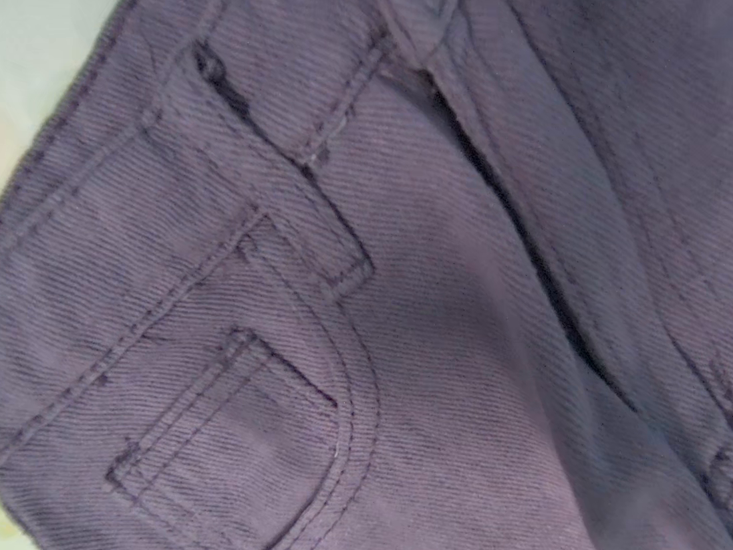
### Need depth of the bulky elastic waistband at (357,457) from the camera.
This photo doesn't show any bulky elastic waistband.

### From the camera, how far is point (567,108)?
About 11 cm.

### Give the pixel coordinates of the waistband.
(43,242)

